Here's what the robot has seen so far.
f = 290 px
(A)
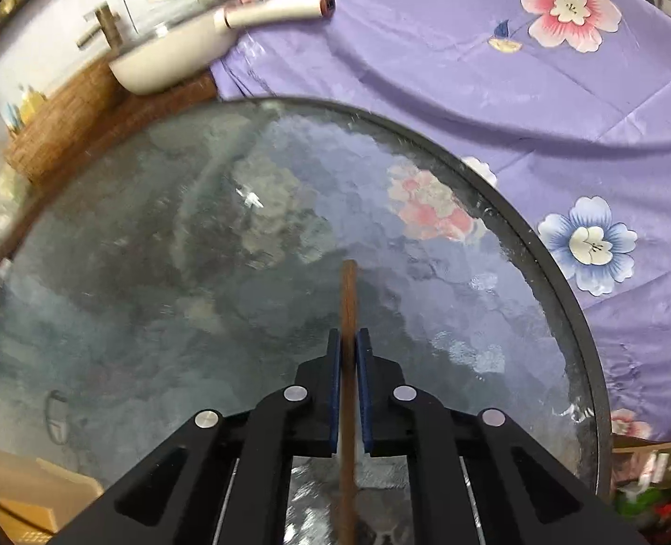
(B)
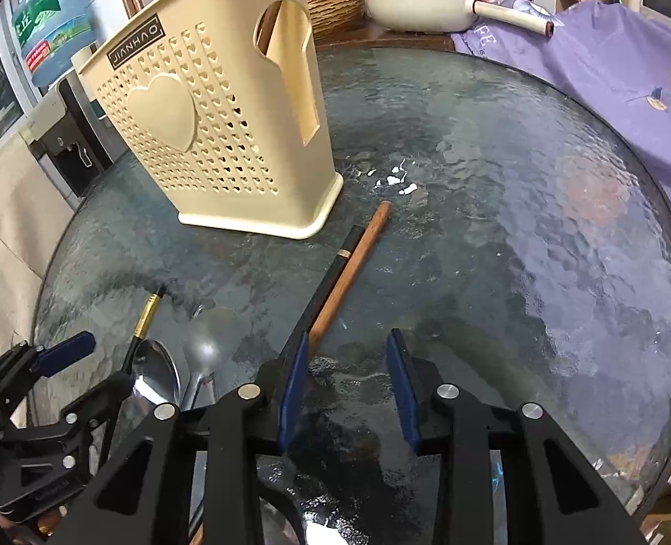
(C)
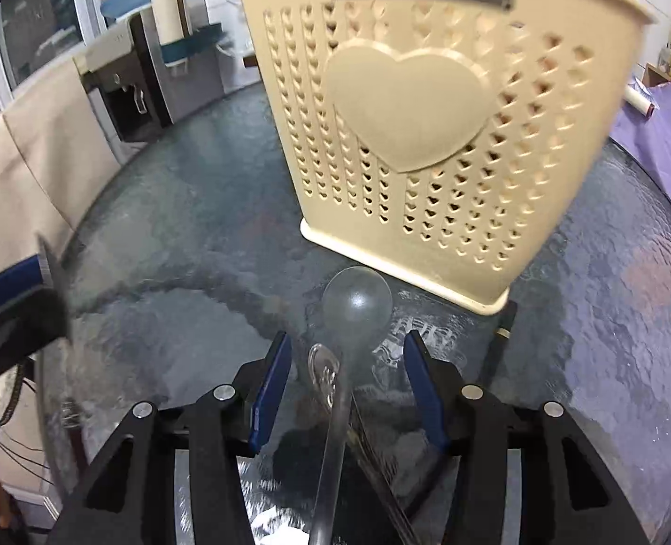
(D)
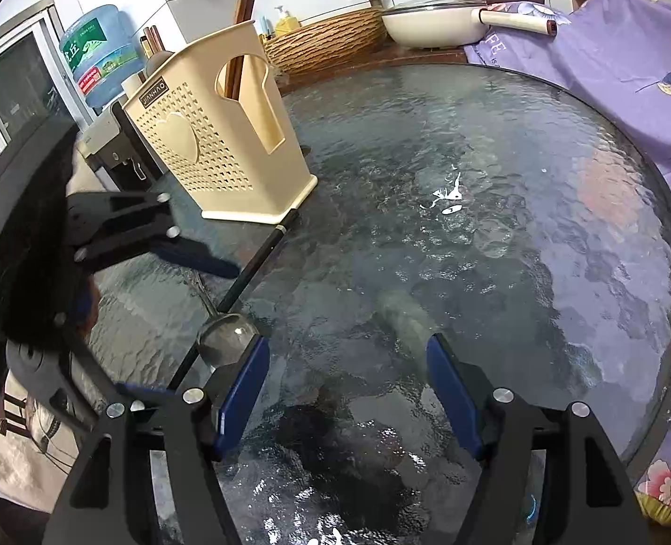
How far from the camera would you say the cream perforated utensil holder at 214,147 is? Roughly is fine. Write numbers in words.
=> one hundred eighty-five millimetres
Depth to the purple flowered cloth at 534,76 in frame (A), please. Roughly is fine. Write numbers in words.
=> two hundred forty-two millimetres
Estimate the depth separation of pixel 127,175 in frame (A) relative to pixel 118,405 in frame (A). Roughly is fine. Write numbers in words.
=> one hundred thirty millimetres
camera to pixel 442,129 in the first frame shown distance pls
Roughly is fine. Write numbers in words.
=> three hundred thirty-eight millimetres
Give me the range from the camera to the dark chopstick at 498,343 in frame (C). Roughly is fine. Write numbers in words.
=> one hundred thirty-four millimetres
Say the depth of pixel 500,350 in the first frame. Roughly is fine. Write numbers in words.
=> one hundred twenty-nine millimetres
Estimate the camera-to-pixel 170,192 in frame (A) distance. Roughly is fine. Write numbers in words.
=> two hundred thirty-one millimetres
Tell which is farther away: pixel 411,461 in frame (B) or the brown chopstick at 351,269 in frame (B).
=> the brown chopstick at 351,269 in frame (B)
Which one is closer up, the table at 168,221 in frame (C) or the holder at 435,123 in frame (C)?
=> the holder
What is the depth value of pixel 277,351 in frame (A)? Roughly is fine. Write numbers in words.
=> one hundred forty-eight millimetres
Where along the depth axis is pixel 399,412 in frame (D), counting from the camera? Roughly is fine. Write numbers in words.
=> one hundred seventeen millimetres
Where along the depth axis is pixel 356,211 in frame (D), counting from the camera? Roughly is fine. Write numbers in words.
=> two hundred twelve millimetres
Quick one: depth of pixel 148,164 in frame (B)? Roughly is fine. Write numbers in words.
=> one hundred sixty-six millimetres
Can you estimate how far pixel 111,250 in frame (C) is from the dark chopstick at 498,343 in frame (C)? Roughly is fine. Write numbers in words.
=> three hundred seven millimetres
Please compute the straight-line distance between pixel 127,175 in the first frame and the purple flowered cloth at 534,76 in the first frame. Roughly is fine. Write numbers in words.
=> five hundred thirty-three millimetres
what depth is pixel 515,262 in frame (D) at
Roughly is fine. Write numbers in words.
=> one hundred forty millimetres
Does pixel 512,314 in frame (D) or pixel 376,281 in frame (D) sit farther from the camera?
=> pixel 376,281 in frame (D)
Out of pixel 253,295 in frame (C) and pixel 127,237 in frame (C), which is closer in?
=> pixel 253,295 in frame (C)
